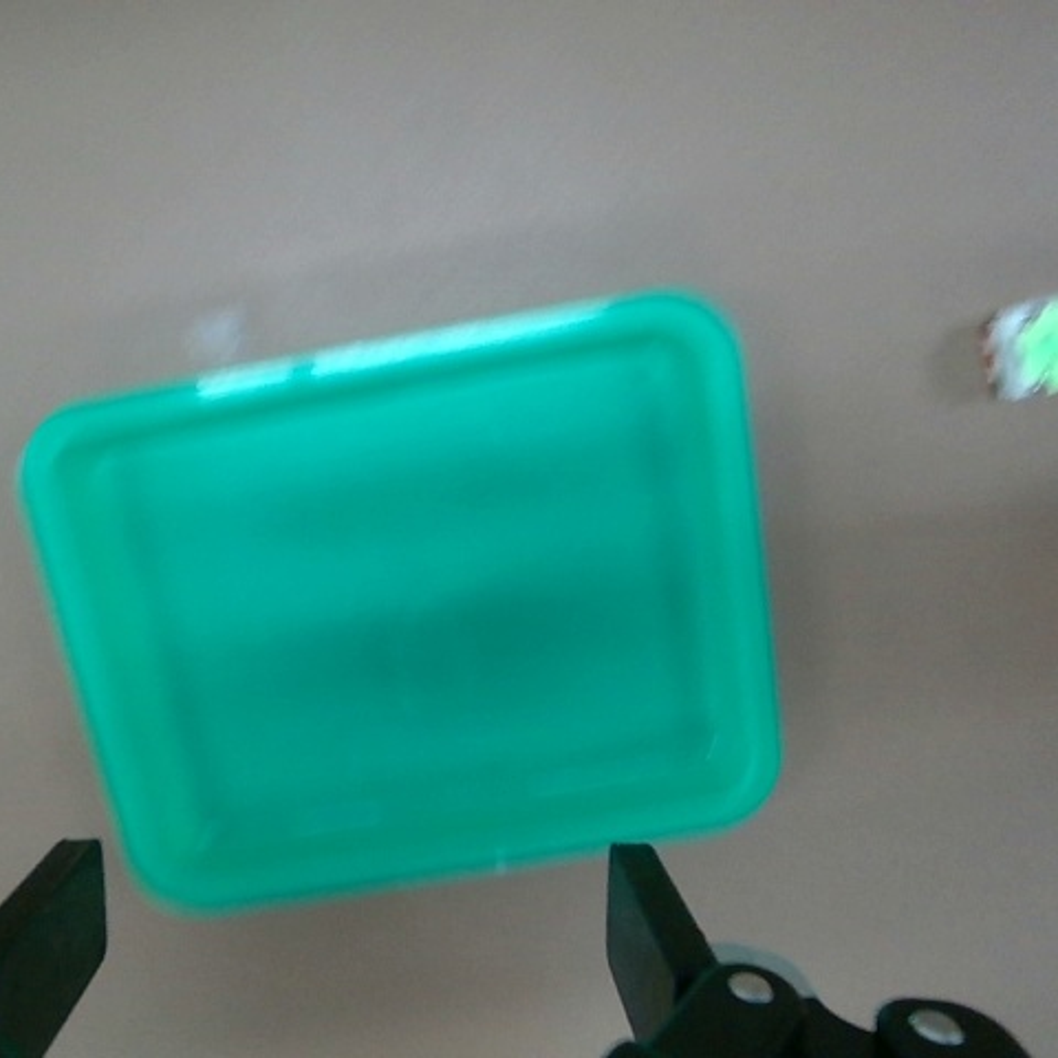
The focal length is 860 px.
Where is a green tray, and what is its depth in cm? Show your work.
Pixel: (78, 664)
Edge pixels: (69, 666), (764, 548)
Span in pixels = √((764 − 69)² + (666 − 548)²) = 705 px
Actual span ≈ 33.0 cm
Depth = focal length × actual span / span in pixels = 860 × 33.0 / 705 = 40.3 cm
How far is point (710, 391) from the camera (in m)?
0.39
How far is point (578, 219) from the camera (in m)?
0.39
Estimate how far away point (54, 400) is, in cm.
41.3
